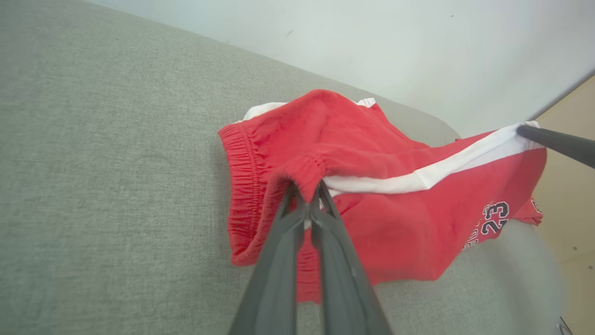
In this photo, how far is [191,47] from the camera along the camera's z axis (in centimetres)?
27.3

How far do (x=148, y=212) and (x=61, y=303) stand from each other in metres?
0.06

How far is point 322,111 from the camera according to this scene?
0.27m

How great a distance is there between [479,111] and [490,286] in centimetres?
93.1

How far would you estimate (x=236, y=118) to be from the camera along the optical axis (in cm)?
22.2

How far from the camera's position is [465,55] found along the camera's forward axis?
26.51 inches

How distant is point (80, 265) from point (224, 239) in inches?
2.98

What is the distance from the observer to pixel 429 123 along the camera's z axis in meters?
0.55

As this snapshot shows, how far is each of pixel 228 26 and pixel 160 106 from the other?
385mm

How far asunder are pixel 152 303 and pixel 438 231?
227 mm

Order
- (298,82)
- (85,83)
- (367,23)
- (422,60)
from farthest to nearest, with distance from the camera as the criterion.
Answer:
(422,60), (367,23), (298,82), (85,83)

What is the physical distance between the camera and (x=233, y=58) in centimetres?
30.3

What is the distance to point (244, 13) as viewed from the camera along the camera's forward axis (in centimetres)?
45.5

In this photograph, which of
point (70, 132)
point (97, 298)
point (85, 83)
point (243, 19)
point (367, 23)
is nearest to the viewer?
point (97, 298)

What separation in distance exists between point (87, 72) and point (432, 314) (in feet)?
1.23

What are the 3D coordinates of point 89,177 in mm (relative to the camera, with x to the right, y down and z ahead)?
(-128, 0, 132)

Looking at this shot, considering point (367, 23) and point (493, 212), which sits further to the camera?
point (367, 23)

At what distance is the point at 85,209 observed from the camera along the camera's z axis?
0.12m

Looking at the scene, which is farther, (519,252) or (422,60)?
(422,60)

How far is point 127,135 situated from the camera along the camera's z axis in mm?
159

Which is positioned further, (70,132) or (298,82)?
(298,82)

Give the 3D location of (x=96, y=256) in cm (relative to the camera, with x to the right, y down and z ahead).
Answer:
(-10.7, 4.2, 11.5)

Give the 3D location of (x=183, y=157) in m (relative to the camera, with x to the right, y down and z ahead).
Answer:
(-0.086, -0.016, 0.170)
